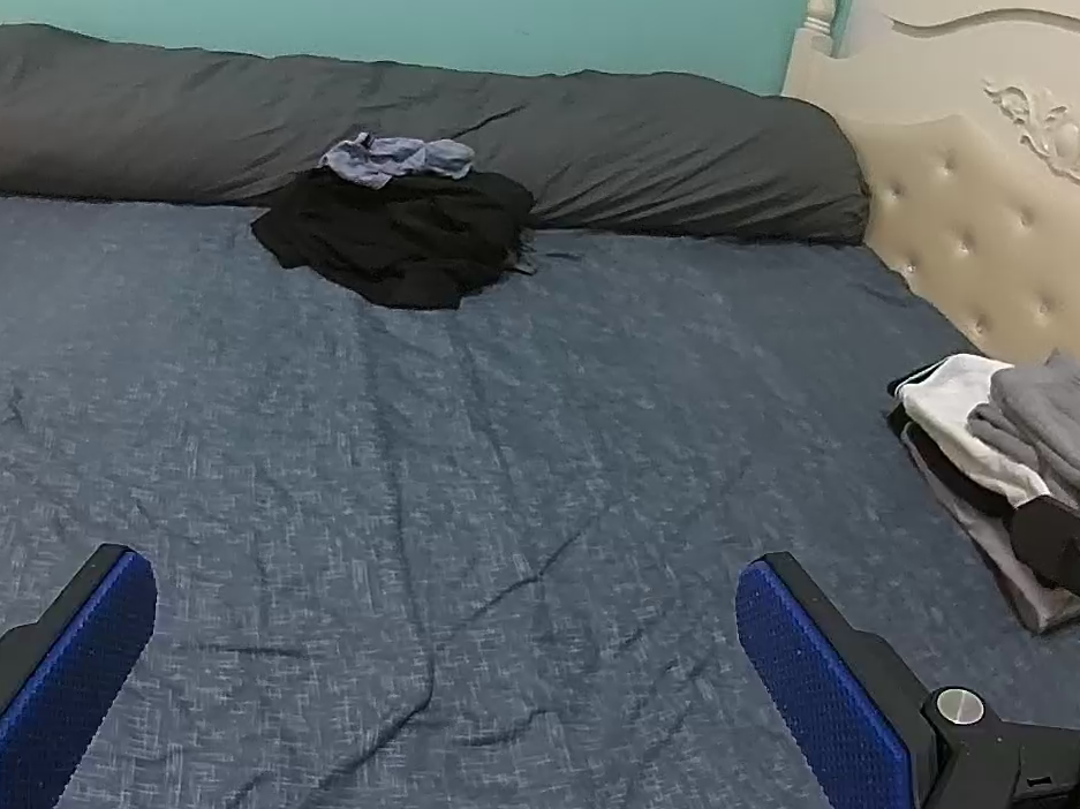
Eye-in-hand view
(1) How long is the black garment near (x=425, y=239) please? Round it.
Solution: 36 centimeters.
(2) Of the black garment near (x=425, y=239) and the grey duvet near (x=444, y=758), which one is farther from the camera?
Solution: The black garment.
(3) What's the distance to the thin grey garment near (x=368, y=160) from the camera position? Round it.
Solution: 94 centimeters.
